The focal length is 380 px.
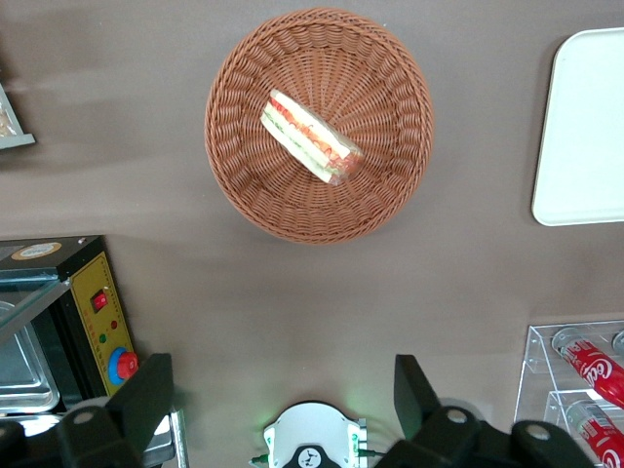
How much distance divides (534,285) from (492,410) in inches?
10.82

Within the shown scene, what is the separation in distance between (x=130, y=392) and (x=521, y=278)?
640 mm

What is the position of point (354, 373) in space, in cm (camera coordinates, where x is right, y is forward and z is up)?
(7.3, 69.1, -24.7)

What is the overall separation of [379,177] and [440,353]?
0.347 metres

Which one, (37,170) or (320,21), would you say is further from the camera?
(37,170)

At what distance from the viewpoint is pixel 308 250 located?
0.601 m

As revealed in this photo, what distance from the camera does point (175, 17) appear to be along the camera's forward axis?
0.483m

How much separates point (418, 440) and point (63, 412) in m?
0.626

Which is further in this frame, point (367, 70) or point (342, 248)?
point (342, 248)

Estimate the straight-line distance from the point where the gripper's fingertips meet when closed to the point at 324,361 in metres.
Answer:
0.544

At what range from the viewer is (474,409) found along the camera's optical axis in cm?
72.4

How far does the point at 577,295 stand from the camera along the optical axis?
2.071 ft

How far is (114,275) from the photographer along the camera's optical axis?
2.024 ft

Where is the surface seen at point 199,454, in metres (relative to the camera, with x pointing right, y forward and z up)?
(-0.235, 0.767, -0.441)

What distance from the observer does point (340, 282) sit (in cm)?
62.2

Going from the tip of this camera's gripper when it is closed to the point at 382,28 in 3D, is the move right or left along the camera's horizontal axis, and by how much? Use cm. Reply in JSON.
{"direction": "right", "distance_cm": 9.1}

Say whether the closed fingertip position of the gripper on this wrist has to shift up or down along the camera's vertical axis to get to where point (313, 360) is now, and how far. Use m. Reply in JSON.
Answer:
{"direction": "down", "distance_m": 0.166}

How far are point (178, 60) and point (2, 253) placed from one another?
14.54 inches

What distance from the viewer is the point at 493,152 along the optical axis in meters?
0.544

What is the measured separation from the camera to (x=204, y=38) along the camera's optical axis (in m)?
0.492

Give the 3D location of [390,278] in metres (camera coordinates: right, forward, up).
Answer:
(0.124, 0.619, -0.064)

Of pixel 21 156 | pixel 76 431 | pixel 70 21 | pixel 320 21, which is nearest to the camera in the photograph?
pixel 76 431

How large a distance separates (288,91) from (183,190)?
0.697 ft

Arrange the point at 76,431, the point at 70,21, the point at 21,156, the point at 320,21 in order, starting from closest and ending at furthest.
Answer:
the point at 76,431, the point at 320,21, the point at 70,21, the point at 21,156

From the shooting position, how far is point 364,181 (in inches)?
21.54

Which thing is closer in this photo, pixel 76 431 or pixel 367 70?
pixel 76 431

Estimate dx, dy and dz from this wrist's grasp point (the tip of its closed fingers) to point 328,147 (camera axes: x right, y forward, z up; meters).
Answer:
(0.027, 0.263, 0.155)
